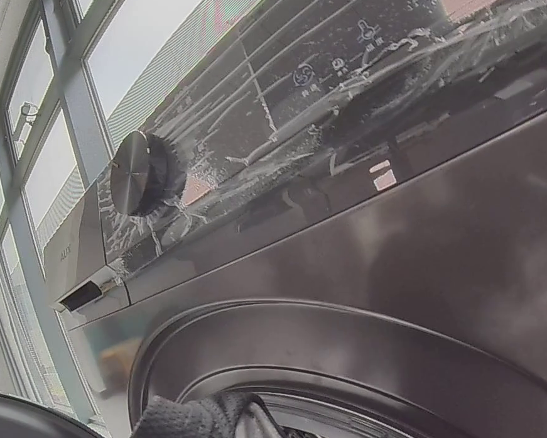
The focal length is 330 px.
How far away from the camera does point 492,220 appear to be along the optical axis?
12.1cm

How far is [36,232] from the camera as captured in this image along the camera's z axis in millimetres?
2050

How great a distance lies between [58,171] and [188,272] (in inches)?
75.74

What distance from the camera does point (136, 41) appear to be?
3.891ft

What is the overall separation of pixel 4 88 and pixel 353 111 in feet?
10.057

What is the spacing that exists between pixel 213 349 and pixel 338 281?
0.117m

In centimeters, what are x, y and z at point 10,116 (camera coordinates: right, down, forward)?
(-211.3, -86.8, 205.8)

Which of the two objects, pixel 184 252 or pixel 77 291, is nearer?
pixel 184 252

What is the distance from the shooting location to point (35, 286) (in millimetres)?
2016

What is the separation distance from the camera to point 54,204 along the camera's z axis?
1778mm

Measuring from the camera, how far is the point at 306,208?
0.161 m

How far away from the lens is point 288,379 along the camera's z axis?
194 millimetres

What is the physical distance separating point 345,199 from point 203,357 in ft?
0.539

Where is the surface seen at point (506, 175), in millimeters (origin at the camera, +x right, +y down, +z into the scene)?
(92, -17, 115)

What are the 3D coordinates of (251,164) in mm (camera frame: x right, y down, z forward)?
(-11, -28, 168)

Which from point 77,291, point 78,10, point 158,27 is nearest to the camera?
point 77,291

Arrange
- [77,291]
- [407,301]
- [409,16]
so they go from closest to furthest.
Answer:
[409,16] → [407,301] → [77,291]

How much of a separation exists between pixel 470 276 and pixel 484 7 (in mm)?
106

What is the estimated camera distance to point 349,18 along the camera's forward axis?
13.7 centimetres

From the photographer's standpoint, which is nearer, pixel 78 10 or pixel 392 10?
pixel 392 10

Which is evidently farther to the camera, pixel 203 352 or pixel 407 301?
pixel 203 352

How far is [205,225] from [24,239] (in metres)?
2.639

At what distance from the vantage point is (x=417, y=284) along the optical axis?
0.461 ft
